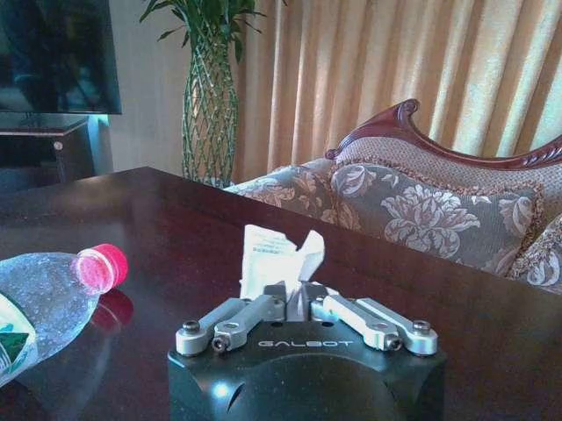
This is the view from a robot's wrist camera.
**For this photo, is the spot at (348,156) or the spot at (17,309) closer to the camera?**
the spot at (17,309)

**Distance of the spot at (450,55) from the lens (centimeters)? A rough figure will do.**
approximately 171 cm

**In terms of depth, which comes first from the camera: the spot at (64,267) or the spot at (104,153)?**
the spot at (64,267)

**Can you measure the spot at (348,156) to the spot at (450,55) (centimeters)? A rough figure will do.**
approximately 80 cm

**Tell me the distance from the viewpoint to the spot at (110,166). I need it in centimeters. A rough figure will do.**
approximately 232 cm

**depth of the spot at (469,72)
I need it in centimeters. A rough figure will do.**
approximately 170 cm

